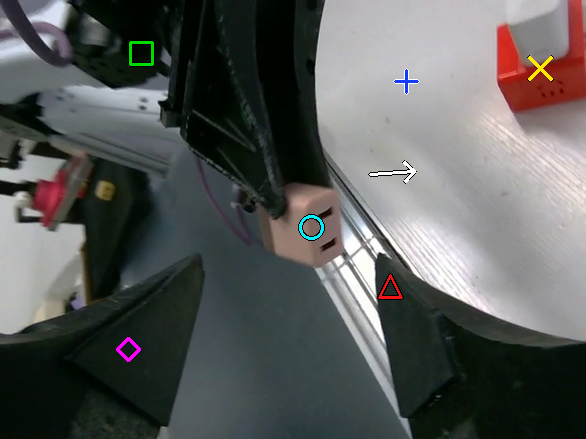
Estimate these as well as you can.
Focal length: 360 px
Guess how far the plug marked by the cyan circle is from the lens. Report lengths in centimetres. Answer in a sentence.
The camera's distance to the plug marked by the cyan circle comes out to 18.2 cm.
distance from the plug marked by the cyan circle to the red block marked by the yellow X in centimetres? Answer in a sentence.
The plug marked by the cyan circle and the red block marked by the yellow X are 23.8 cm apart.
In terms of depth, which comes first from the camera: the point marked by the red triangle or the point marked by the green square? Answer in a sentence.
Between the point marked by the red triangle and the point marked by the green square, the one that comes first in depth is the point marked by the red triangle.
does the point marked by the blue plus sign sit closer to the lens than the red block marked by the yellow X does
no
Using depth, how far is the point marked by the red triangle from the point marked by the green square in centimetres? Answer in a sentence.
The point marked by the red triangle and the point marked by the green square sit about 25.5 cm from each other.
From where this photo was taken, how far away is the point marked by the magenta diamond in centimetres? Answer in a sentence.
The camera sees the point marked by the magenta diamond at a depth of 8.8 cm.
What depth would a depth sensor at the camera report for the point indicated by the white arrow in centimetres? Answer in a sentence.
The point indicated by the white arrow has a depth from the camera of 39.3 cm.
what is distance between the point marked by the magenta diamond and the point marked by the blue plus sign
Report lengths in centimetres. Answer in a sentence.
The Euclidean distance from the point marked by the magenta diamond to the point marked by the blue plus sign measures 42.5 cm.
